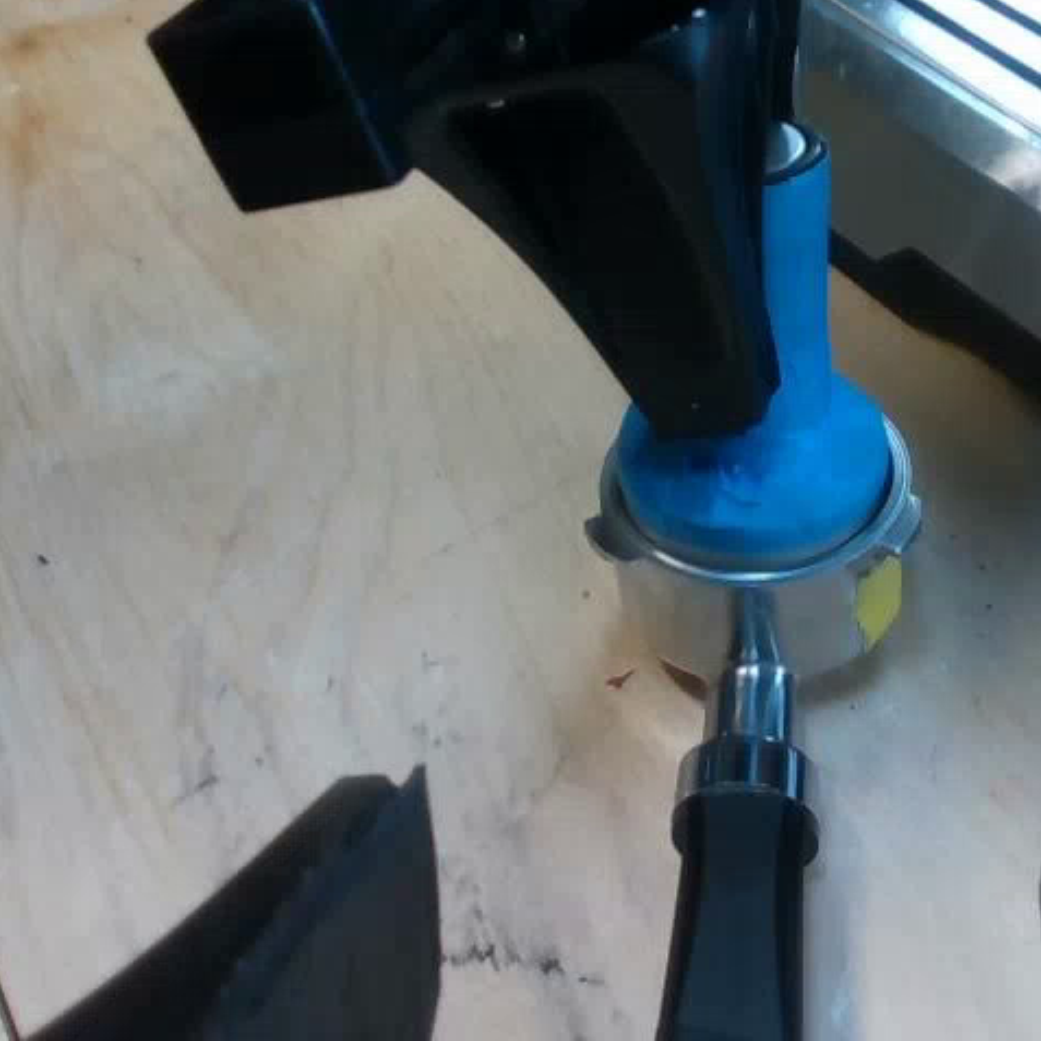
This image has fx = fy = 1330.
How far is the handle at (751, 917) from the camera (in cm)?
21.5
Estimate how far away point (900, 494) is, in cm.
24.4
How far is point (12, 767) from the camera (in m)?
0.265
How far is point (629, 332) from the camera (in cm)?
20.7
